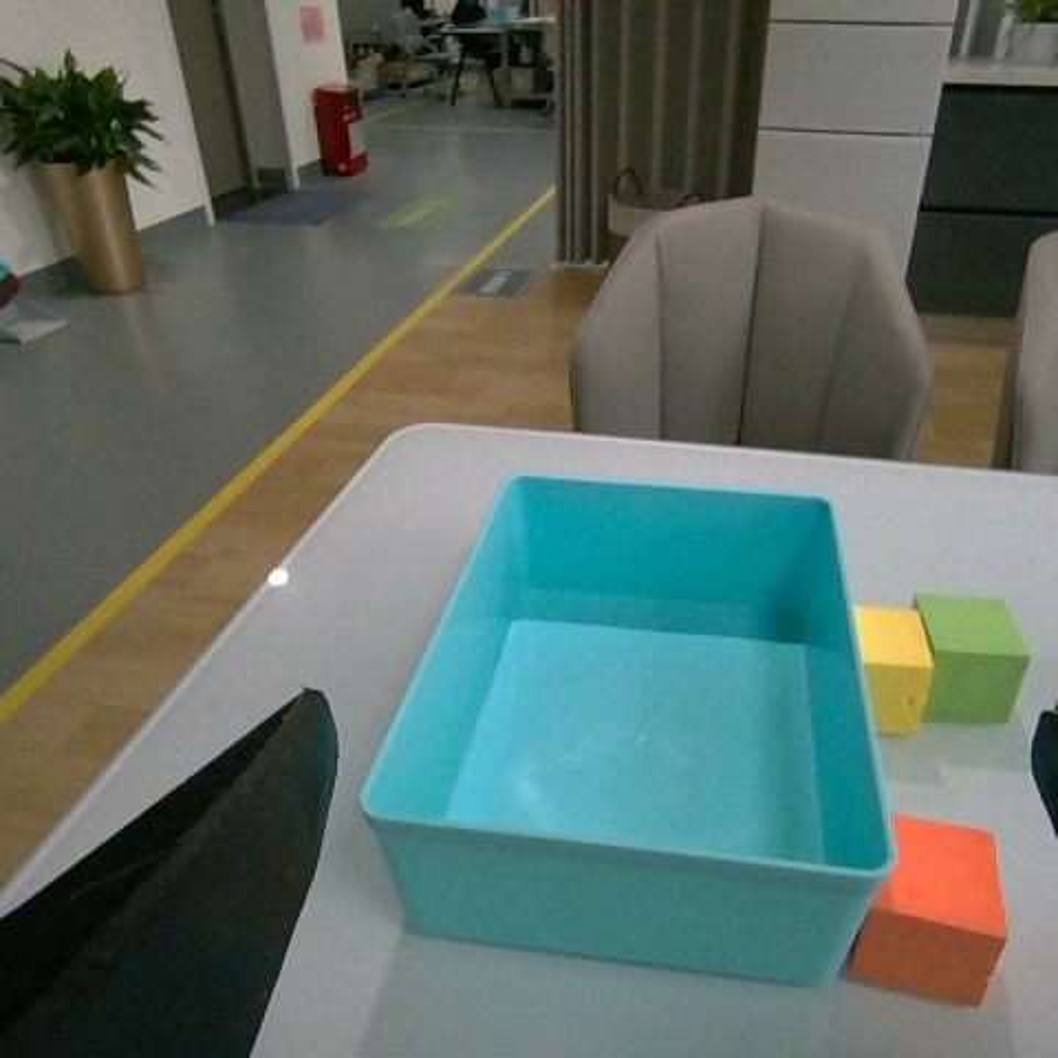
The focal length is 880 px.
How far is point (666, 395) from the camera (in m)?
1.033
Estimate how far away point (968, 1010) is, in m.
0.416
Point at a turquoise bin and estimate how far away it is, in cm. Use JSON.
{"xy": [627, 770], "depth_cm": 54.0}
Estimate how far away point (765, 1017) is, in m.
0.414
